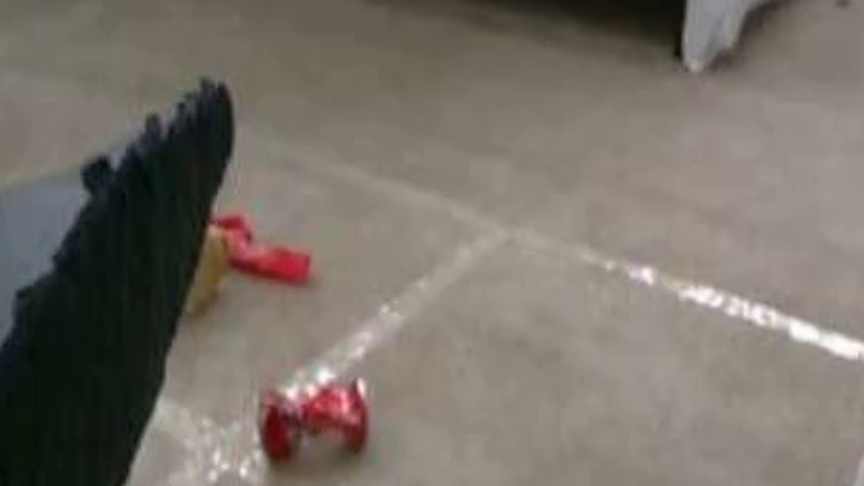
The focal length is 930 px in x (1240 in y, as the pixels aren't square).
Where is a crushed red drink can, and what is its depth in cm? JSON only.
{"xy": [325, 410], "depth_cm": 98.7}
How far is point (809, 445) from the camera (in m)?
1.075
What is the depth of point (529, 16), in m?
2.612
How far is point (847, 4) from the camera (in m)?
3.053
